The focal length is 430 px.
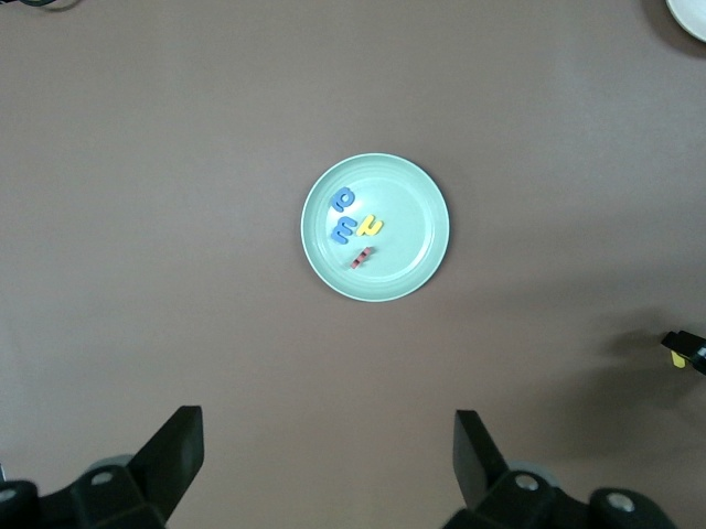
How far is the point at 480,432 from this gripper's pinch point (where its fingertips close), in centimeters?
6.0

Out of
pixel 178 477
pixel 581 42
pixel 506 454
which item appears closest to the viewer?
pixel 178 477

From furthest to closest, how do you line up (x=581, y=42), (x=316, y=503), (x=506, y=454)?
(x=316, y=503) → (x=506, y=454) → (x=581, y=42)

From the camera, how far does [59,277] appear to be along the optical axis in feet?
2.170

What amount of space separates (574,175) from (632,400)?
0.326 m

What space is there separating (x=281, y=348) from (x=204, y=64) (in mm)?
420

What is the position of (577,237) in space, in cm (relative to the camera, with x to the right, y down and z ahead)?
(29.7, -4.3, 57.1)

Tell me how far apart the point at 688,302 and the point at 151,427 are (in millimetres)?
809

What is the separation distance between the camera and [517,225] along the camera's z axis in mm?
577

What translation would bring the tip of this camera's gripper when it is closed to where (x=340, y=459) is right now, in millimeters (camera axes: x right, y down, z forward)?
(-14, 228, 486)

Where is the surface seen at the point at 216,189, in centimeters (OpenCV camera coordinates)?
(-20.2, -11.6, 61.6)

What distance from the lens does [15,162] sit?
0.642 meters

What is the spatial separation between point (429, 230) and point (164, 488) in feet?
1.643

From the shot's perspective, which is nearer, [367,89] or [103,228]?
[367,89]

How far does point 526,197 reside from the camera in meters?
0.571

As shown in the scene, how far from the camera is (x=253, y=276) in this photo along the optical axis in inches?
24.71

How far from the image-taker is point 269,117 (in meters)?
0.594

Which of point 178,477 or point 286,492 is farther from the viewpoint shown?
point 286,492

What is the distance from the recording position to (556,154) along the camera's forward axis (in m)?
0.560

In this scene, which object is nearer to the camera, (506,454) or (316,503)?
(506,454)

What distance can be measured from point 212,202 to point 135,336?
247mm

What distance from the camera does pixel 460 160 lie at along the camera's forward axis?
574 mm

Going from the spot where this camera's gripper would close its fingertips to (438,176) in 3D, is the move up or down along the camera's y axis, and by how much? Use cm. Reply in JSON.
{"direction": "up", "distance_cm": 18.8}

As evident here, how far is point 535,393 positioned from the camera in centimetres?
60.7

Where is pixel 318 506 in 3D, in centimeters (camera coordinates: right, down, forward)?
(-6.0, 37.2, 66.5)

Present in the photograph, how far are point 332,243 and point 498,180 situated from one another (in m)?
0.240

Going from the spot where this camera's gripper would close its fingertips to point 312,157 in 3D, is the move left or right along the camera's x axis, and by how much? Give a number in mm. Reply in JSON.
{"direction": "left", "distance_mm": 51}
